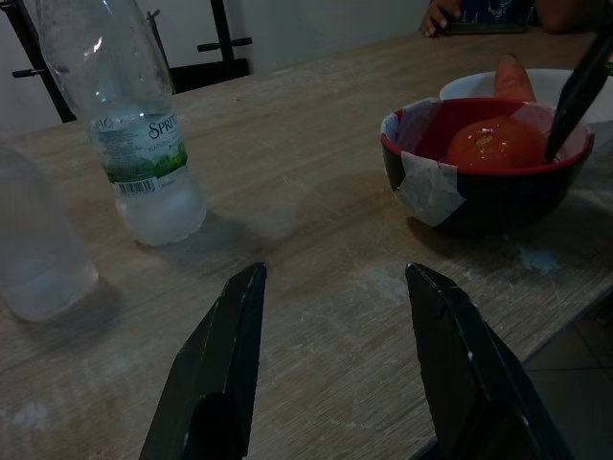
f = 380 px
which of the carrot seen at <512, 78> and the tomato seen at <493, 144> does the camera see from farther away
the carrot
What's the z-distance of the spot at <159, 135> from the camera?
9.8 inches
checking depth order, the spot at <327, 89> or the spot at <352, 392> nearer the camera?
the spot at <352, 392>
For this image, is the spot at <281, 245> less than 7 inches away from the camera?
nope
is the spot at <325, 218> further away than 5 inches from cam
yep
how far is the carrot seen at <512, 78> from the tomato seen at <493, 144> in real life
5.3 inches
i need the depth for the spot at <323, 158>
15.0 inches
